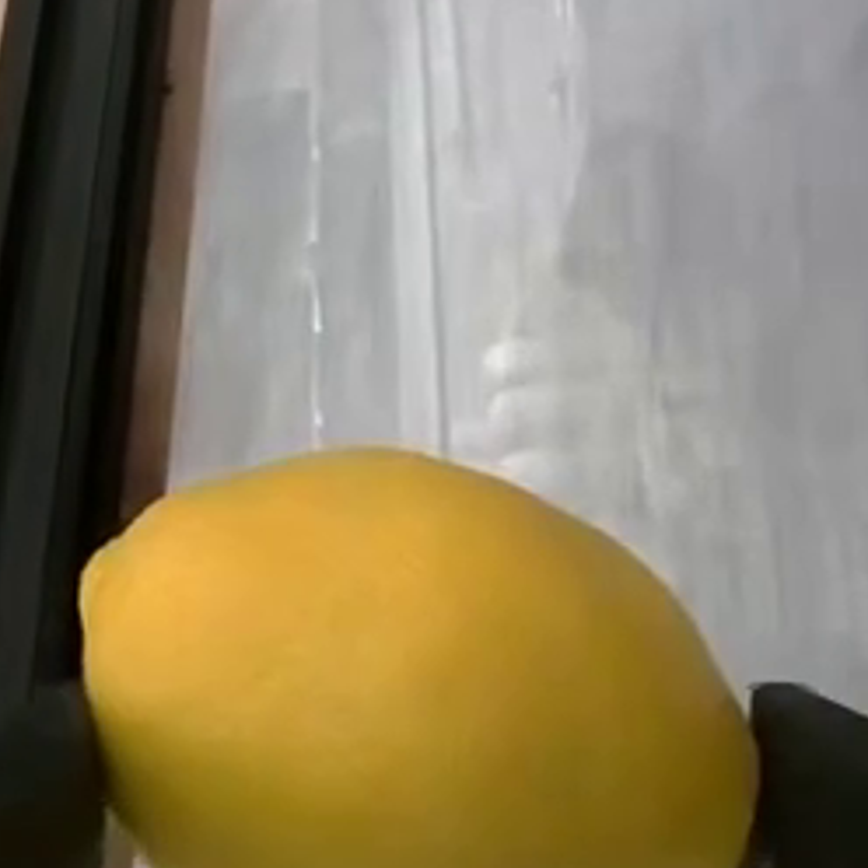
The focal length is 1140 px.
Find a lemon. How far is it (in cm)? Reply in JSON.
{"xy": [414, 729], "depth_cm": 9.1}
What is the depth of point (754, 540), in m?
0.139
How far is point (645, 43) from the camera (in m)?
0.170
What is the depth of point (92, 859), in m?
0.096
